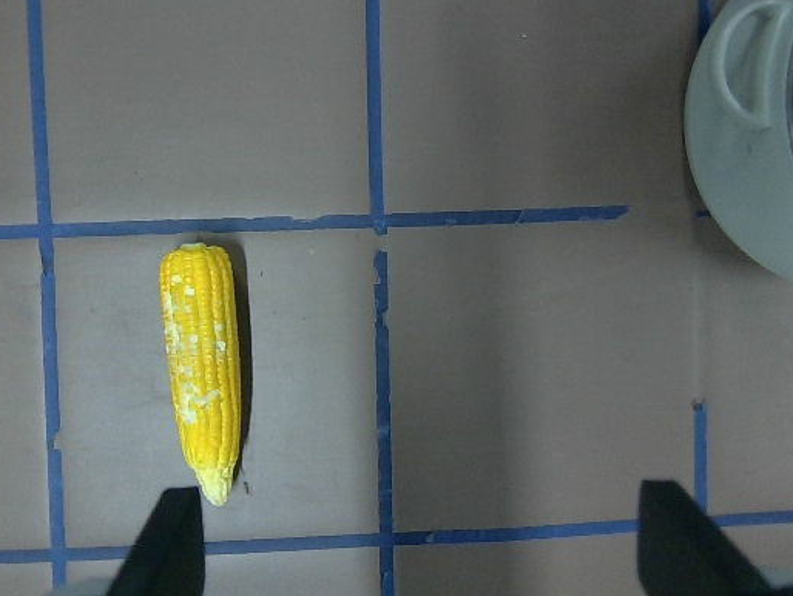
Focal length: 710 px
**What size is the corn located at (195, 272) along its longest edge?**
~189 mm

**how wide would u say the corn located at (195, 272) is**
~46 mm

**How far does the corn located at (195, 272) lie from the point of view of this shot?**
~479 mm

